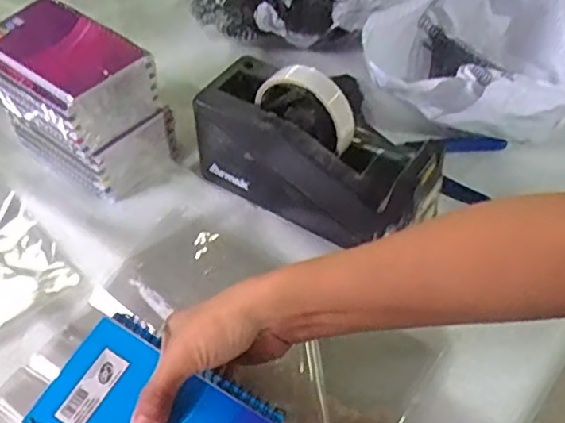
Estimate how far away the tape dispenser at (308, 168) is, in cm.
49.5
